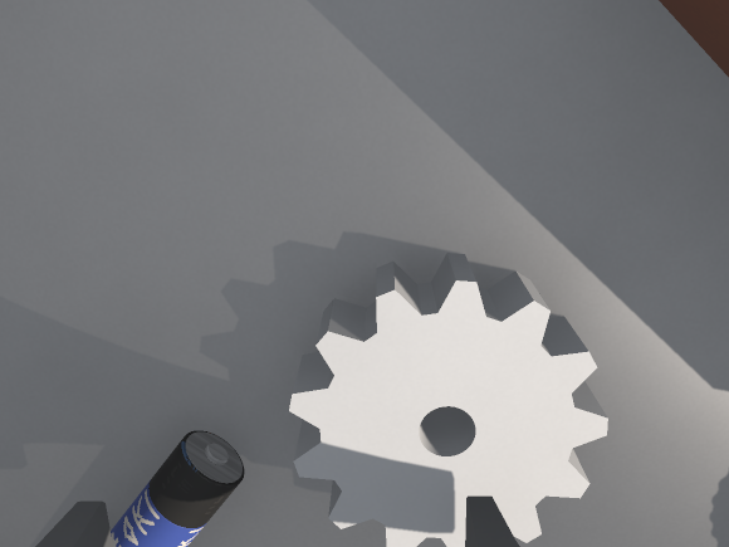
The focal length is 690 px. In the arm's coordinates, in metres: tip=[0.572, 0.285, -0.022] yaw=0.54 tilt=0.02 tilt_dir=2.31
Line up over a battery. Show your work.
Battery: pixel (175, 504)
Where the gripper would land: (300, 459)
Offset right in the picture ~ -0.022 m
Offset up in the picture ~ -0.001 m
Picture right, in the arm's axes = (cos(yaw), sin(yaw)) = (cos(0.54), sin(0.54)) = (0.858, 0.514)
Picture up, in the arm's axes = (-sin(yaw), cos(yaw)) = (-0.514, 0.858)
Move = offset right * picture right + offset up * picture up = -0.022 * (0.858, 0.514) + (-0.001) * (-0.514, 0.858) = (-0.018, -0.012) m
Goal = tip + move = (0.572, 0.285) + (-0.018, -0.012) = (0.554, 0.273) m
Distance to move = sqrt((-0.018)**2 + (-0.012)**2) = 0.022 m
Lined up before the move (within 0.02 m)? 0.022 >= 0.02, so no
